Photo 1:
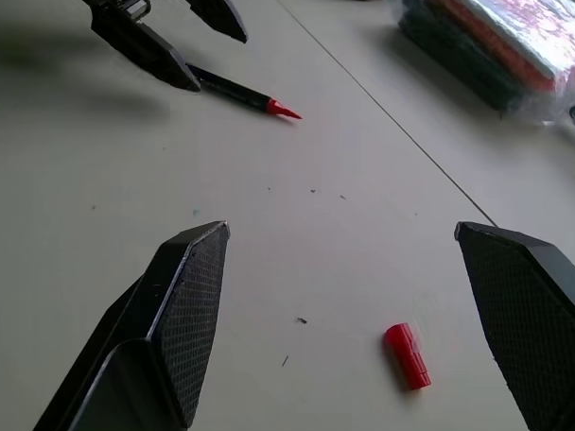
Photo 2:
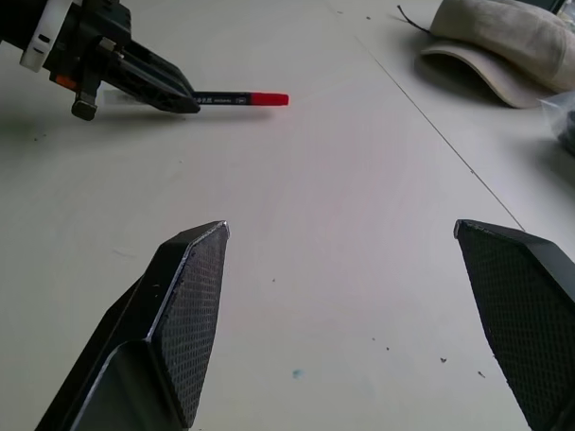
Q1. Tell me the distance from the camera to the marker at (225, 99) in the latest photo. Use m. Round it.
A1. Depth: 0.31 meters.

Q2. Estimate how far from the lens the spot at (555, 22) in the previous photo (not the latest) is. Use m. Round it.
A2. It's 0.39 meters away.

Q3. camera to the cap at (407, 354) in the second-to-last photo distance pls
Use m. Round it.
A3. Looks like 0.19 meters.

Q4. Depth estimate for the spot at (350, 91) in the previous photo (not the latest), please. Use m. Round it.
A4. I'd estimate 0.34 meters.

